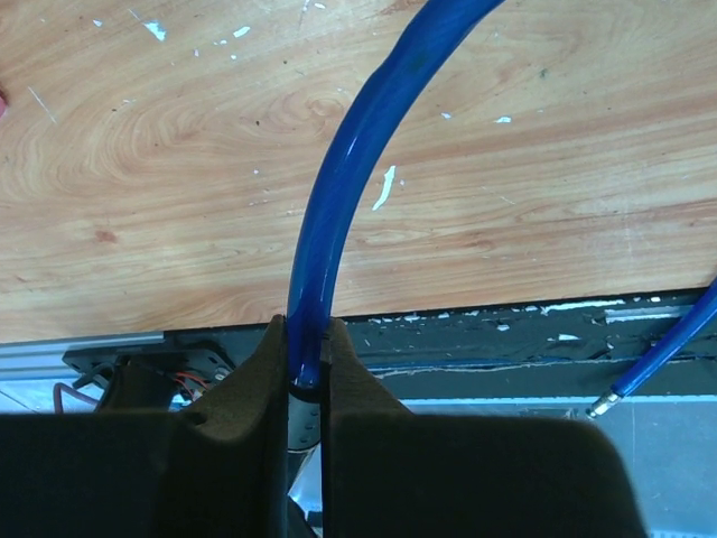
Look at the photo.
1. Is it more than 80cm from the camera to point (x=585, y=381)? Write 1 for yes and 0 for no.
0
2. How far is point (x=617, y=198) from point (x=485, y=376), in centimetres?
18.9cm
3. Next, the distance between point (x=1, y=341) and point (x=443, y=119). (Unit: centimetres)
53.6cm
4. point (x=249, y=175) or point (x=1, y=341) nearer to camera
Point (x=249, y=175)
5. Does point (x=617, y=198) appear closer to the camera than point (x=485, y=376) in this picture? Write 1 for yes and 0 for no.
1
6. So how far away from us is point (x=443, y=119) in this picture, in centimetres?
22.9cm
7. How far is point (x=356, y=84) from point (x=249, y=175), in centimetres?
8.6cm
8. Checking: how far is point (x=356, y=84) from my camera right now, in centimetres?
22.2cm
